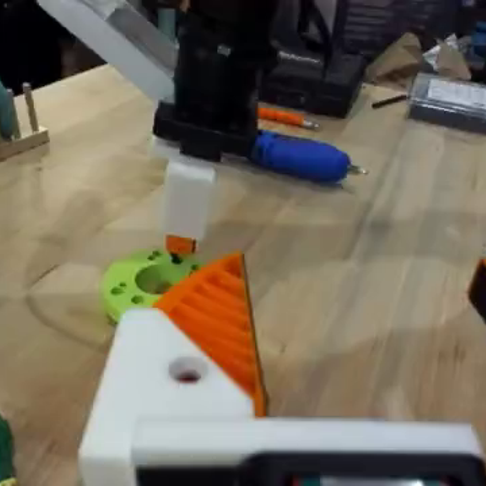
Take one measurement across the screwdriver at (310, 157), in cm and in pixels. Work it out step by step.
Actual size: about 4.6 cm
Endpoints: (305, 178), (315, 140)
Size in the image = sqrt((315 - 305)^2 + (178 - 140)^2) = 39 px
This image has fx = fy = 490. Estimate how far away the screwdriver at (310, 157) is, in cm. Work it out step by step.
Depth = focal length * actual size / size in the image = 490 * 4.6 / 39 = 57.8 cm
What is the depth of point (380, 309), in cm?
42.5
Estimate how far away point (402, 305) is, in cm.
43.2
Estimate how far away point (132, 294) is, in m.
0.380
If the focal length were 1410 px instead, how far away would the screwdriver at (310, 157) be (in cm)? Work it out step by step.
Depth = focal length * actual size / size in the image = 1410 * 4.6 / 39 = 166.3 cm
